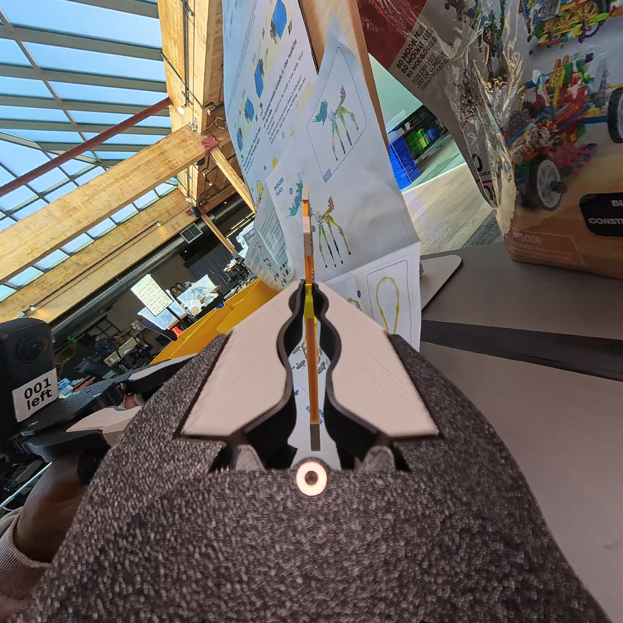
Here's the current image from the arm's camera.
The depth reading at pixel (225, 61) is 1.4 ft.
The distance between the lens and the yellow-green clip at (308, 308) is 0.4 ft.
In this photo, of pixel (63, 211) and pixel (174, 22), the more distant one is pixel (63, 211).
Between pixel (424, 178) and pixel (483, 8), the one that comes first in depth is pixel (483, 8).
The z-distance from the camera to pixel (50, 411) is 0.7 ft.
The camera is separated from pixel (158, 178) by 16.0 ft.
